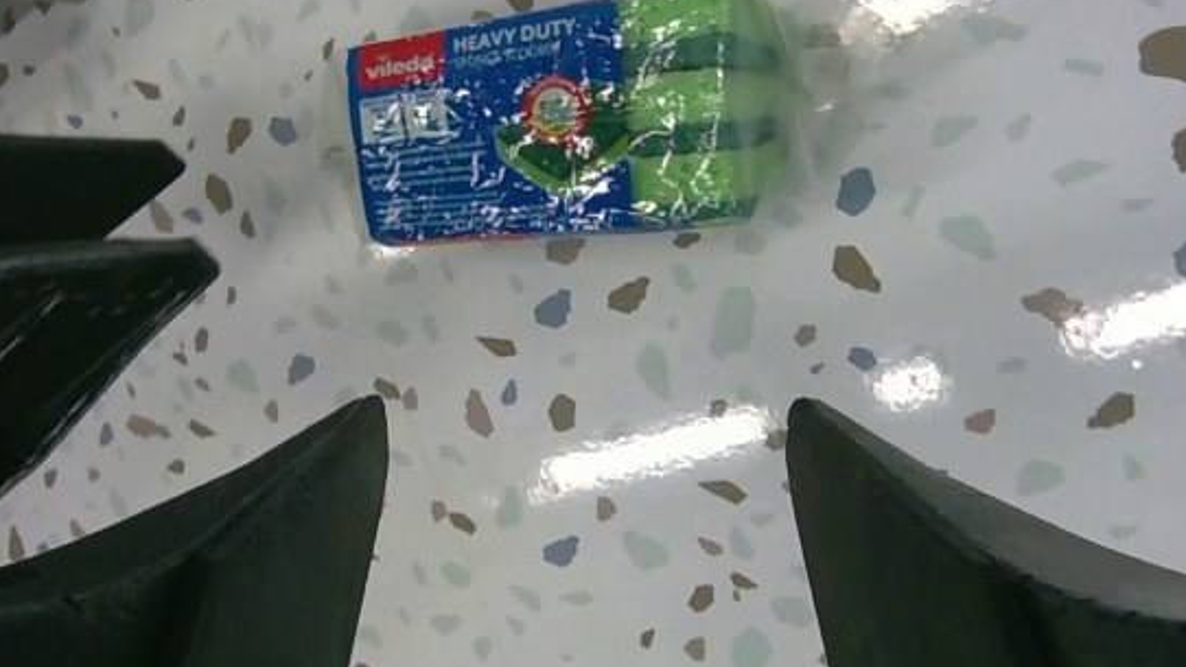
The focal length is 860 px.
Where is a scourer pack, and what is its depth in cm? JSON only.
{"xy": [607, 112], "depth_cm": 23.3}
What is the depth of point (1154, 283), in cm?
25.5
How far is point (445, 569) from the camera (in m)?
0.385
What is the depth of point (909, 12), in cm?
26.6
